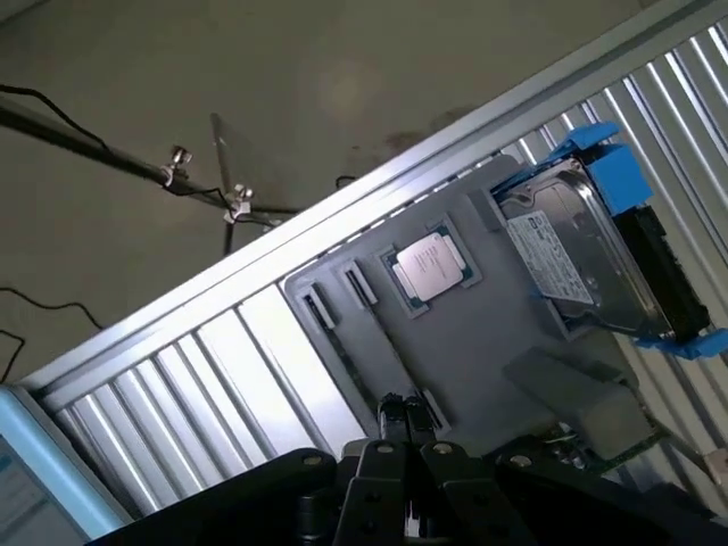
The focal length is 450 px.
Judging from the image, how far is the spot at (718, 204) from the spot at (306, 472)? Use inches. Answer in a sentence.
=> The distance separating the spot at (718, 204) and the spot at (306, 472) is roughly 16.2 in.
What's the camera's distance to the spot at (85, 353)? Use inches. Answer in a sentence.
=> Seen from the camera, the spot at (85, 353) lies at a depth of 13.9 in.
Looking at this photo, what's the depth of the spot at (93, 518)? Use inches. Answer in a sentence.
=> Seen from the camera, the spot at (93, 518) lies at a depth of 12.5 in.
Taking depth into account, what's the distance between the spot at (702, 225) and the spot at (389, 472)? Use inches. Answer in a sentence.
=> The estimated distance from the spot at (389, 472) to the spot at (702, 225) is 15.2 in.
